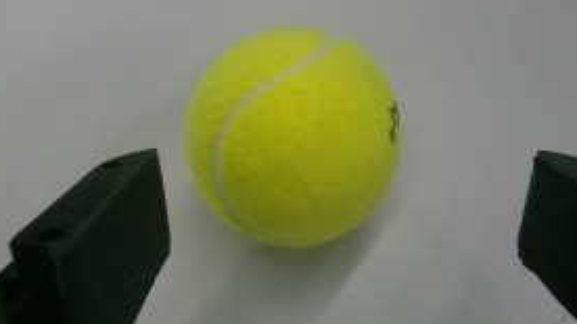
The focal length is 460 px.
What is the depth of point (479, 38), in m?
0.215
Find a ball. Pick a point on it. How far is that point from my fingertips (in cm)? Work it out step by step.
Where the fingertips would meet: pixel (335, 195), depth ≈ 10.8 cm
Ball: pixel (293, 139), depth ≈ 11.2 cm
Forward = object depth - fingertip depth = 11.2 - 10.8 = 0.4 cm
Right of the fingertips ≈ -1.0 cm
Down from the fingertips ≈ -1.4 cm
Total distance = sqrt(forward^2 + right^2 + down^2) = sqrt(0.4^2 + (-1.0)^2 + (-1.4)^2) = 1.8 cm
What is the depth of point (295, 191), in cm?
11.7
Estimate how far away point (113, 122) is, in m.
0.170
